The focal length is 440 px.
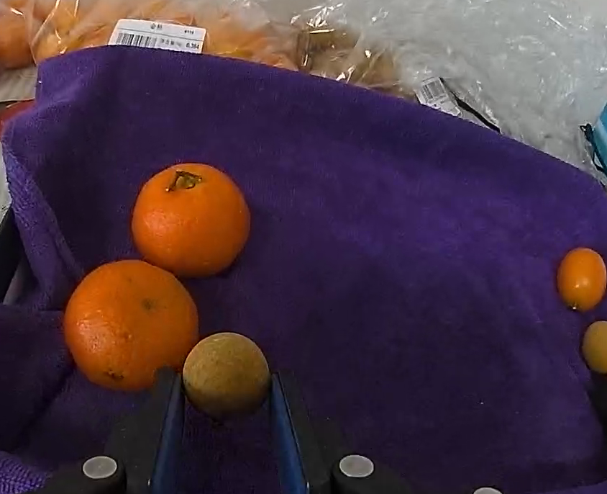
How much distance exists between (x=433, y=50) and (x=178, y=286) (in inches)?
9.46

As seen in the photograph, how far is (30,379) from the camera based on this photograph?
0.11 meters

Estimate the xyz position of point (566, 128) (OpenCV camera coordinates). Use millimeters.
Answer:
(247, -109, 347)

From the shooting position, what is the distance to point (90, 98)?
171mm

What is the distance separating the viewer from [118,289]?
0.378 ft

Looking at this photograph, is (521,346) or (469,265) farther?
(469,265)

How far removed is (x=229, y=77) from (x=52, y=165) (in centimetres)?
10.4

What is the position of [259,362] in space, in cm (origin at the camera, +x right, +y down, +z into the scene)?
(-1.1, 3.0, 11.2)

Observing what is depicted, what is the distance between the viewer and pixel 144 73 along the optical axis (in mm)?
196

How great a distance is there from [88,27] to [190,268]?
0.18 m

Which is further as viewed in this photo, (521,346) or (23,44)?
(23,44)

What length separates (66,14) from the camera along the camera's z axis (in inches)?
8.42

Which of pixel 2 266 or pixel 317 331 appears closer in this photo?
pixel 2 266

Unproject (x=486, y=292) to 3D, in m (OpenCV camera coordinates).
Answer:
(0.090, 0.021, 0.203)

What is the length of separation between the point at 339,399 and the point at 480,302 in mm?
91

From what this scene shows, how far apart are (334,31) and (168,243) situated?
0.20m

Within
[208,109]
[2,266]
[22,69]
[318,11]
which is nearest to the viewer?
[2,266]

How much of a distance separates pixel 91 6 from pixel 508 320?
28.8 cm

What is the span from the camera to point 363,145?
236 millimetres

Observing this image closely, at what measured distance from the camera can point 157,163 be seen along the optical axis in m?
0.19

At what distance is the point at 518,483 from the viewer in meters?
0.14

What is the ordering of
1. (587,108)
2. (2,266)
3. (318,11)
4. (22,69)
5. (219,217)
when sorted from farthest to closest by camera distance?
(587,108), (318,11), (22,69), (219,217), (2,266)

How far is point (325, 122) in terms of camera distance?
8.94 inches
